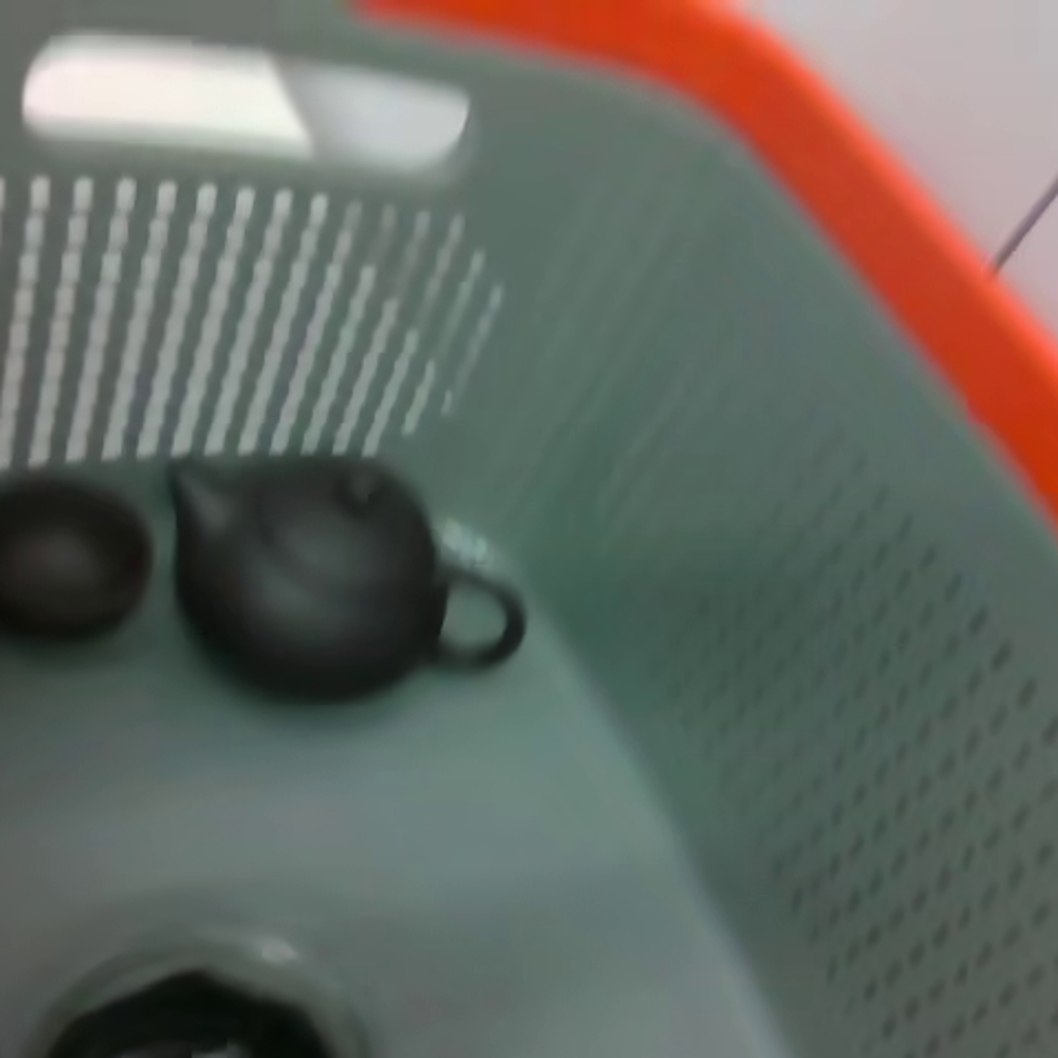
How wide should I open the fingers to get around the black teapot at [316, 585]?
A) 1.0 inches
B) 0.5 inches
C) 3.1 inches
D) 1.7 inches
C
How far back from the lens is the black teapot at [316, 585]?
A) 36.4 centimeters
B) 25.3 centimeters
A
